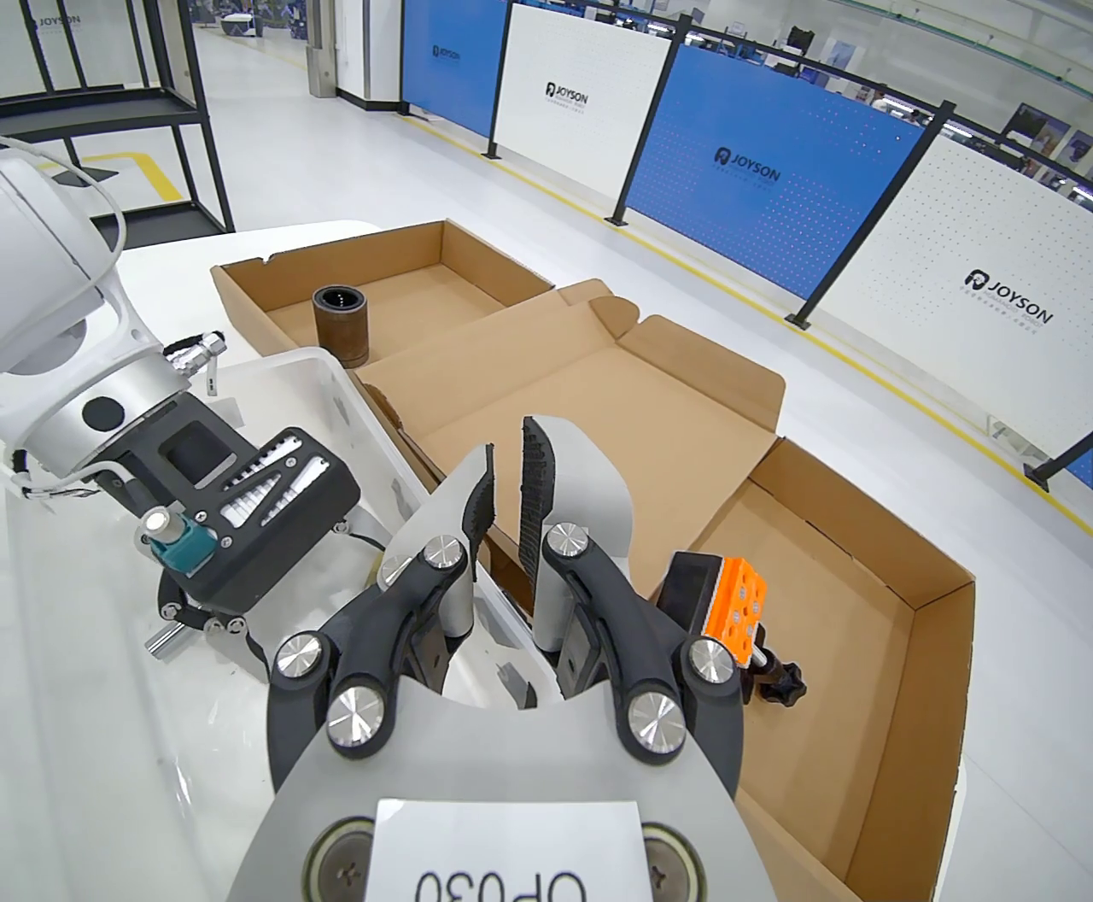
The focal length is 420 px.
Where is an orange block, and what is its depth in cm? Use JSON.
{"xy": [734, 612], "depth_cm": 24.2}
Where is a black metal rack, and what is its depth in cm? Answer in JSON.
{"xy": [149, 102], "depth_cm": 104.6}
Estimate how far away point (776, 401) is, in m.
0.40
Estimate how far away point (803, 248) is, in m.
2.10
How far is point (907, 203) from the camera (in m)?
1.73
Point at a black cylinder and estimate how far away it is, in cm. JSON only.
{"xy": [339, 308], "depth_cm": 40.3}
